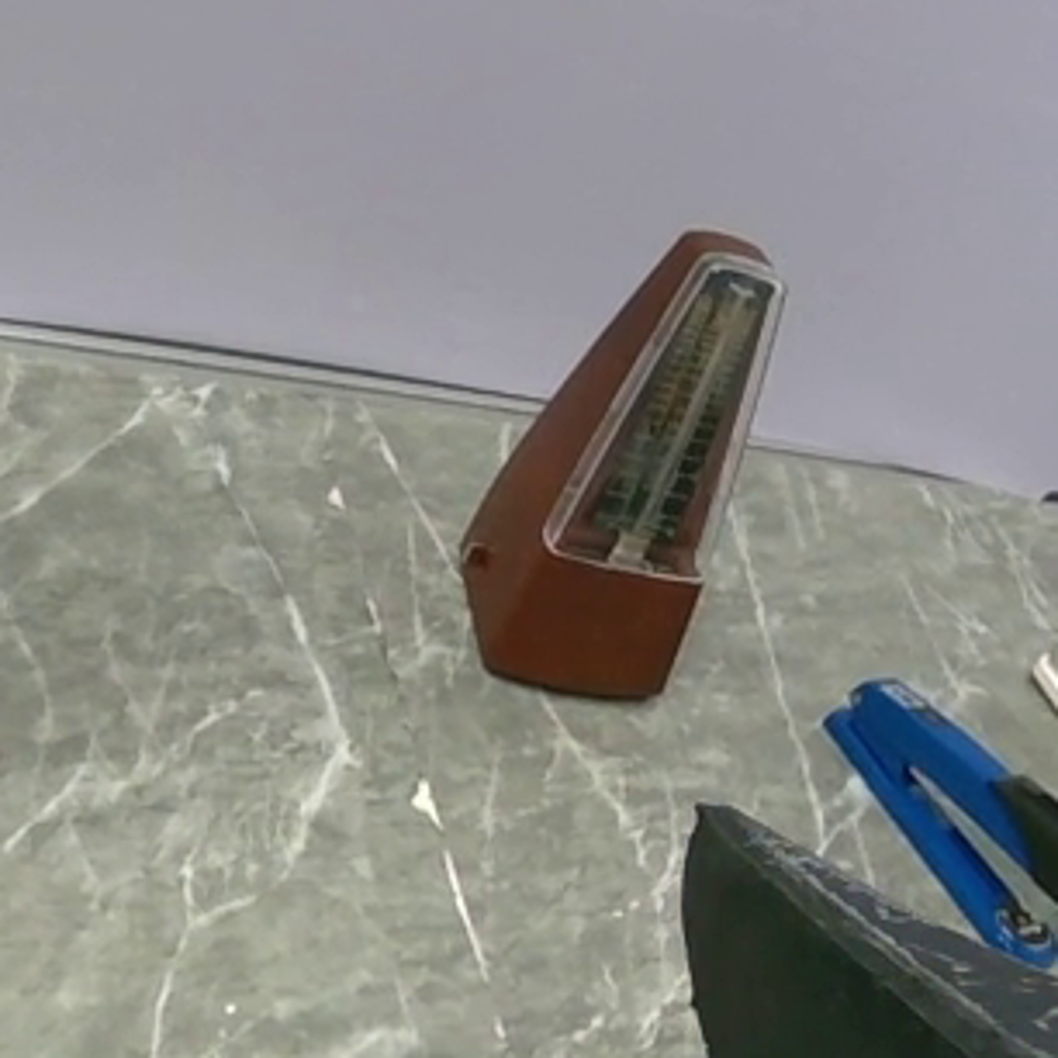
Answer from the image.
[request] If I drew a straight line from the brown metronome at pixel (596, 527) to the blue stapler at pixel (904, 745), how long would it be? Answer in m. Return JSON.
[reply] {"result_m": 0.190}
[request] How wide do my fingers need to spread to hold the brown metronome? Answer in m. Return JSON.
[reply] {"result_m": 0.097}
[request] Measure longest side of the brown metronome. Answer in m. Return JSON.
[reply] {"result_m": 0.202}
[request] Guess how far the brown metronome is from the lens. Answer in m. Return JSON.
[reply] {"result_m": 0.600}
[request] Estimate the distance from the camera to the blue stapler. Answer in m. Return JSON.
[reply] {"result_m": 0.644}
